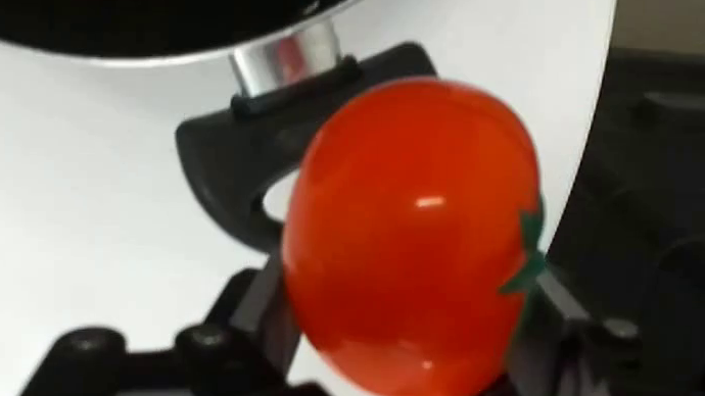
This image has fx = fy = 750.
Tell me how wide the tomato near column 413, row 244 is. Round it. Say it as you would aloud. -> five centimetres
How far does the camera sit from the tomato near column 413, row 244? Round it. Say it as you would aloud. -> thirteen centimetres
